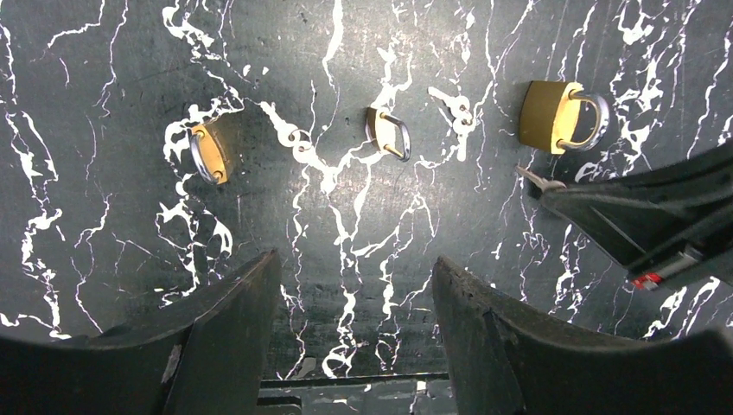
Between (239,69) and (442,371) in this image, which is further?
(442,371)

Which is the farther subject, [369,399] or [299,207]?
[369,399]

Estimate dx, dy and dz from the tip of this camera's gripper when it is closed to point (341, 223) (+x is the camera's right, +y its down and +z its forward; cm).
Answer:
(-1.2, -0.8, 14.0)

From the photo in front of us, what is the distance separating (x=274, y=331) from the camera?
311mm

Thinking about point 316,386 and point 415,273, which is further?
point 316,386

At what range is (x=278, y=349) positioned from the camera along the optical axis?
0.318m

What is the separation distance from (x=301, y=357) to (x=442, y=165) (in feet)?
0.664

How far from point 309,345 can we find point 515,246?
0.651 ft

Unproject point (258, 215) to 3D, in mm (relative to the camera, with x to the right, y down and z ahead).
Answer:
(-74, 3, 275)

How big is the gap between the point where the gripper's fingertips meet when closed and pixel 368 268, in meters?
0.161

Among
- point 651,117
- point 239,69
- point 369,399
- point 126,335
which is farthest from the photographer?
point 369,399

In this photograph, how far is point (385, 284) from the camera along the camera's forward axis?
31.5 centimetres

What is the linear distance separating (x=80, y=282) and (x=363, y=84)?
0.811 ft

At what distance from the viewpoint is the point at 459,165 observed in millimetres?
291

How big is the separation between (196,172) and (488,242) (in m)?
0.238

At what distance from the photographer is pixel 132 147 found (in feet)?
0.798

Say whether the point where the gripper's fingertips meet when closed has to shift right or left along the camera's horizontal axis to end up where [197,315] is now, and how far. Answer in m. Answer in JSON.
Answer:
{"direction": "left", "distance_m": 0.033}

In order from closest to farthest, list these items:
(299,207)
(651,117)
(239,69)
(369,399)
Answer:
(239,69) < (299,207) < (651,117) < (369,399)

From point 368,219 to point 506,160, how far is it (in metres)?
0.119

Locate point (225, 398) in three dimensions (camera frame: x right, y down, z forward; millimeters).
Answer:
(-32, 45, 89)

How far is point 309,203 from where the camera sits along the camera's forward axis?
0.914ft

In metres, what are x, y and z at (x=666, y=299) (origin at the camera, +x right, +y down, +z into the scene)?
(0.319, 0.092, 0.385)

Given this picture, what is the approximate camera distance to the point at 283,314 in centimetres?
30.7

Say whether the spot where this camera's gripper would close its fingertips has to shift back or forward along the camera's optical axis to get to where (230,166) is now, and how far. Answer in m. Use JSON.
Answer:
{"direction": "forward", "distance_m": 0.090}

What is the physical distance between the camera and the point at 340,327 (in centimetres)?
32.2

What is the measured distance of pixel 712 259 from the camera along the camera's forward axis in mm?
219

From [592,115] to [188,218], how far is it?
321mm
